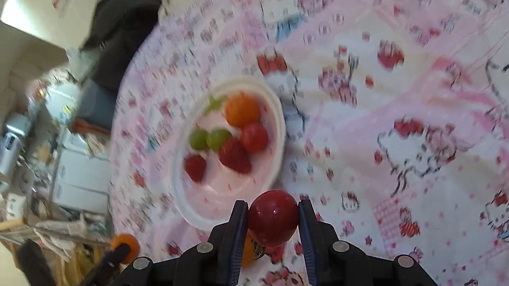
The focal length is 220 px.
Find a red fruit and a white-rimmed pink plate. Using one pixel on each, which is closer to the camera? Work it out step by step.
Red fruit: at (233, 156), depth ~ 24.0 cm
White-rimmed pink plate: at (206, 204), depth ~ 26.7 cm
Compare the depths: 24.0 < 26.7
Closer: red fruit
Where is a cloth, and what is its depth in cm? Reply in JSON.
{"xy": [403, 42], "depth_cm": 15.7}
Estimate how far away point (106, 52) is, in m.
0.597
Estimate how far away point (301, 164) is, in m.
0.203
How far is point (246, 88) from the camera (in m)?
0.265
